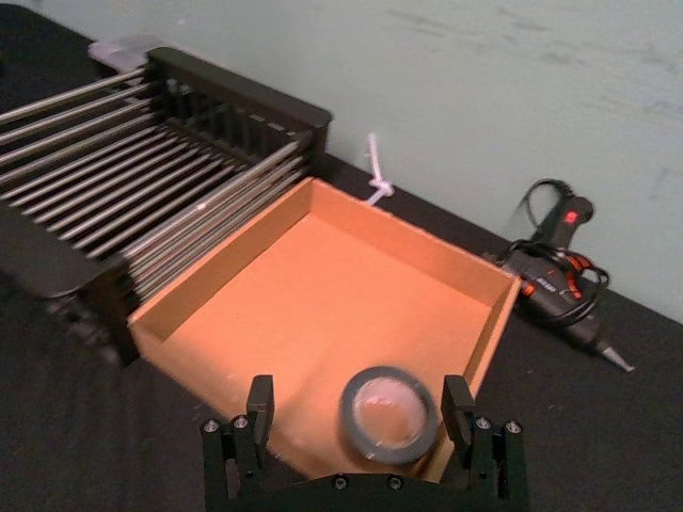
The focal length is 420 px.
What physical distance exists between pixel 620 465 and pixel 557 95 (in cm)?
27.7

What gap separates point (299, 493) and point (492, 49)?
35.7cm

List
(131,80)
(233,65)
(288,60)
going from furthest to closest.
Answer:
(233,65) > (288,60) > (131,80)

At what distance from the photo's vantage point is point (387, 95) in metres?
0.41

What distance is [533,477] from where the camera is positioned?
10.32 inches

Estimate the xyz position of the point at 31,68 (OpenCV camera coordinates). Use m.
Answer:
(-0.406, -0.251, 0.541)

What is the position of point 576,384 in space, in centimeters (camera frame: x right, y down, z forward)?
(17.6, 9.3, 31.5)

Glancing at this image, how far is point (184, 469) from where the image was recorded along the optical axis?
23.8 cm

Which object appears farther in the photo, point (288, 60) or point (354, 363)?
point (288, 60)

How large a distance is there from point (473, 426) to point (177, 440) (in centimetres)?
18.1

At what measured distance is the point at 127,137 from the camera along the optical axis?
1.413ft

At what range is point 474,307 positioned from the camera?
0.35 metres

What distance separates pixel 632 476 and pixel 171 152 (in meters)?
0.47

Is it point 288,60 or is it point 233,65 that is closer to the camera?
point 288,60

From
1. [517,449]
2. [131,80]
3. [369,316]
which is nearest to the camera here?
[517,449]

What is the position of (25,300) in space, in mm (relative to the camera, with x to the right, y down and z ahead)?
(-232, 28, 302)

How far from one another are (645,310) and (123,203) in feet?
1.57

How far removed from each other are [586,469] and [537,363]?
79 millimetres

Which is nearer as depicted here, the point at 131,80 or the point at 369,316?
the point at 369,316

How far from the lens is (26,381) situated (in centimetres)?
26.2

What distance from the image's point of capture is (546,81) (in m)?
0.34

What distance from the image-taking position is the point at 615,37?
29.8cm

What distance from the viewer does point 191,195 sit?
386mm
